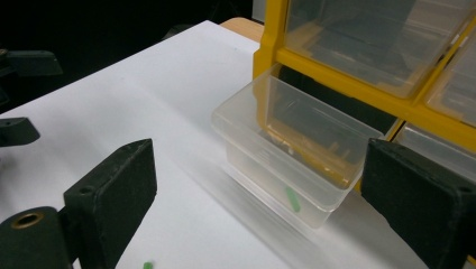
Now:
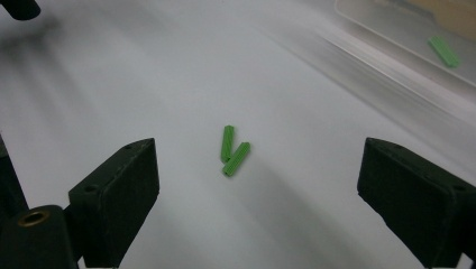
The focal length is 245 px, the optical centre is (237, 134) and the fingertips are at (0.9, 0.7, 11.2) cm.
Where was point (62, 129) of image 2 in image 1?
out of view
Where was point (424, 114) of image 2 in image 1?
[290, 240]
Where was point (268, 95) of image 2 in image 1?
[181, 229]
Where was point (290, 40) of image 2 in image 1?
[201, 176]
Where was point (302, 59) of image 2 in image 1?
[209, 194]
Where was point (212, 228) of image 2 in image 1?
out of view
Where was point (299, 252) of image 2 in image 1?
out of view
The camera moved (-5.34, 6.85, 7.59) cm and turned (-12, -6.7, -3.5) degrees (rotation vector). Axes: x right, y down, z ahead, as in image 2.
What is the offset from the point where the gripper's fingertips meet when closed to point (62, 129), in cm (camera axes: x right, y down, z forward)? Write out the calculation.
Same point in image 1: out of view, so can't triangulate
Depth ≈ 18.6 cm
Right of the camera ≈ -13.5 cm
Down from the camera ≈ -0.4 cm
From the fingertips = (right, down, depth) - fingertips = (-13.5, -0.4, 18.6) - (0.9, 0.7, 11.2) = (-14.4, -1.1, 7.4) cm
Between the fingers? no
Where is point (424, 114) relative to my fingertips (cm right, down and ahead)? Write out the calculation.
Same point in image 1: (290, 240)
Lens distortion: small
Without the rotation = (290, 240) rotated by (12, 6.7, 3.5) degrees = (311, 189)
Parallax in x = 311 - 424 = -113 px
Pixels from centre = 311 - 237 = 74 px
Depth = (focal length × move right - pixels from centre × move ahead) / parallax = (245 × (-5.34) - 74 × 7.59) / (-113) = (-1308.3 - 561.66) / (-113) = -1869.96 / (-113) = 16.5 cm
Right of the camera ≈ 12.8 cm
Down from the camera ≈ -1.3 cm
From the fingertips = (right, down, depth) - fingertips = (12.8, -1.3, 16.5) - (0.9, 0.7, 11.2) = (11.9, -2.0, 5.3) cm
Between the fingers? no
